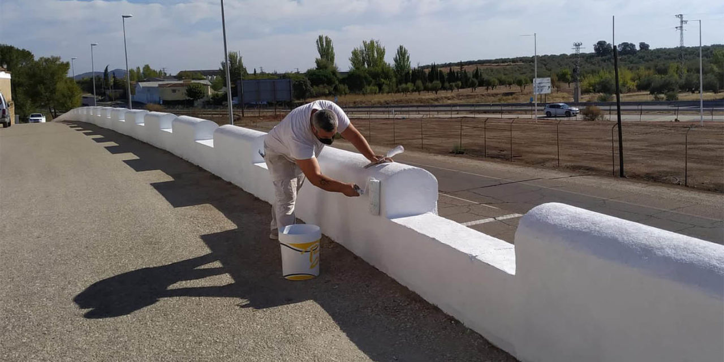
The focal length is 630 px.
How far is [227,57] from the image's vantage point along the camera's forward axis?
2128cm

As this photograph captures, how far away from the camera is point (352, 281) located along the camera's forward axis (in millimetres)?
5695

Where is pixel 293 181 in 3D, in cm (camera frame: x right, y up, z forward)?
(-70, 0, 641)

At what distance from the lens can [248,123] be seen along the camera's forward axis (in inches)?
1757

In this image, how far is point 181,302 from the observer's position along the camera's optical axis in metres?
5.24

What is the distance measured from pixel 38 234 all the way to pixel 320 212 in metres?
3.48

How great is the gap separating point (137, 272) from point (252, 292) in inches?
52.5

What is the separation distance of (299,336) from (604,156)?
1845cm

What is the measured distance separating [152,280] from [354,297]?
1.94 metres

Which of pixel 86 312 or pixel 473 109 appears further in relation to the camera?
pixel 473 109

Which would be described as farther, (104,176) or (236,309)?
(104,176)

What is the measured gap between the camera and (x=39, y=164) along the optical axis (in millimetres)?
14852

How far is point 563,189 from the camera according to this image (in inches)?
538

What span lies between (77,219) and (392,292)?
5.14 meters

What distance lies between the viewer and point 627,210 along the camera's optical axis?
11180 mm

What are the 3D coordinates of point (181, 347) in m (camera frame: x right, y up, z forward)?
(-1.26, -1.16, 4.39)

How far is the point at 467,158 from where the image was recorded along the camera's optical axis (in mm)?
21031

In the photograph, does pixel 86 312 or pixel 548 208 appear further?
pixel 86 312

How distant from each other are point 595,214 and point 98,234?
19.6ft

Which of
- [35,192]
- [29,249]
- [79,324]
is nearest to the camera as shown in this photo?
[79,324]

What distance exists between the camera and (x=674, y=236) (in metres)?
3.23

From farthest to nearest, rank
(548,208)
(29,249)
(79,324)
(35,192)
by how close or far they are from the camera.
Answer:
1. (35,192)
2. (29,249)
3. (79,324)
4. (548,208)

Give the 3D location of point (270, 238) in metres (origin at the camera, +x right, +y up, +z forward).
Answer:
(-1.03, -0.66, 7.13)
